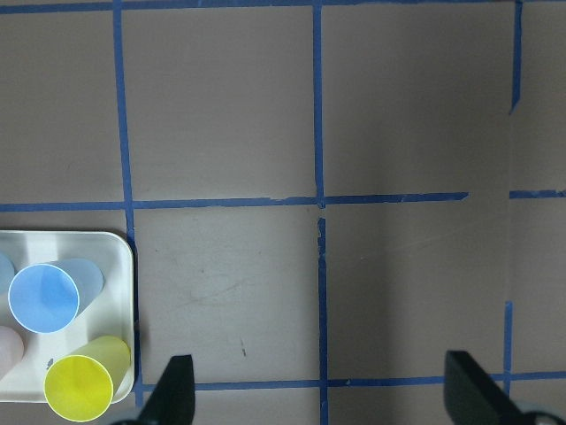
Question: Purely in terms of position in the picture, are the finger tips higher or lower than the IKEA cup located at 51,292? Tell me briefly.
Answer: The finger tips are lower in the picture.

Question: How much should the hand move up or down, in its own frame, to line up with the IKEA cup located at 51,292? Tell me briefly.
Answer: The gripper should go 72 millimetres down.

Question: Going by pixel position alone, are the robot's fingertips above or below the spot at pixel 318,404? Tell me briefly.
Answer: The robot's fingertips appear above the spot at pixel 318,404 in the frame.

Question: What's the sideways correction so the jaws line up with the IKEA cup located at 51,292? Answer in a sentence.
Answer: The arm's lateral step to align the jaws with the IKEA cup located at 51,292 is 292 millimetres to the left.

